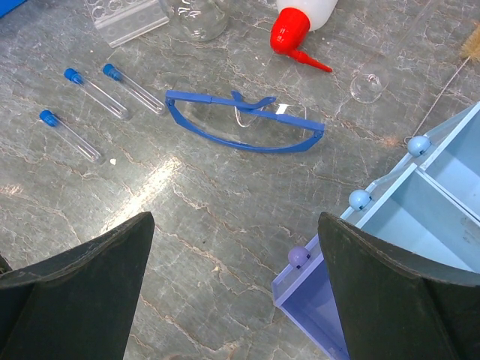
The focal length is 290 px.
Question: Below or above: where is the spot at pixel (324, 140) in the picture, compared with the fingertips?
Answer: The spot at pixel (324, 140) appears above the fingertips in the picture.

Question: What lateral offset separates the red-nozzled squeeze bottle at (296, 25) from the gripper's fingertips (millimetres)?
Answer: 60 mm to the right or so.

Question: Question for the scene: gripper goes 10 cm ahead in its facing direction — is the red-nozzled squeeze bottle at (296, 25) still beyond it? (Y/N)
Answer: Y.

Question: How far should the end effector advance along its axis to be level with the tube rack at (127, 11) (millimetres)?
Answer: Something like 253 mm.

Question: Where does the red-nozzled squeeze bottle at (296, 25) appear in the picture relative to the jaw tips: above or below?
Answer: In the picture, the red-nozzled squeeze bottle at (296, 25) is above the jaw tips.

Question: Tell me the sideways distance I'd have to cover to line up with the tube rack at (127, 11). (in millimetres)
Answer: My estimate is 113 mm to the left.

